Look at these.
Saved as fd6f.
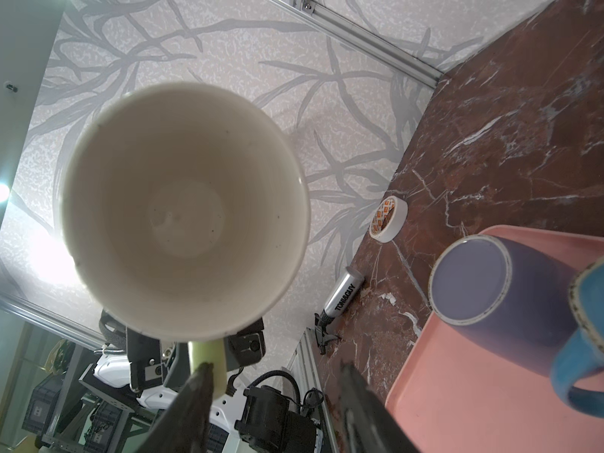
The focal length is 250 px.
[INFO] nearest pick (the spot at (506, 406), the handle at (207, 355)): The handle at (207, 355).
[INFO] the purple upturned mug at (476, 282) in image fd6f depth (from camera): 22 cm.
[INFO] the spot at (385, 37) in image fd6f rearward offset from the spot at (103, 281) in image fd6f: 58 cm.
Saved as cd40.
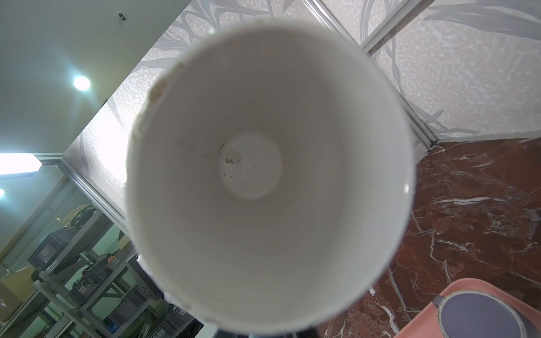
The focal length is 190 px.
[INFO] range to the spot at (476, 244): 35 cm.
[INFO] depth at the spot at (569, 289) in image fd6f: 19 cm.
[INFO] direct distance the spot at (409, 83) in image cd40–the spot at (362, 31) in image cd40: 22 cm.
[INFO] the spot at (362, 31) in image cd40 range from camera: 61 cm.
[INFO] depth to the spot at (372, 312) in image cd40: 40 cm.
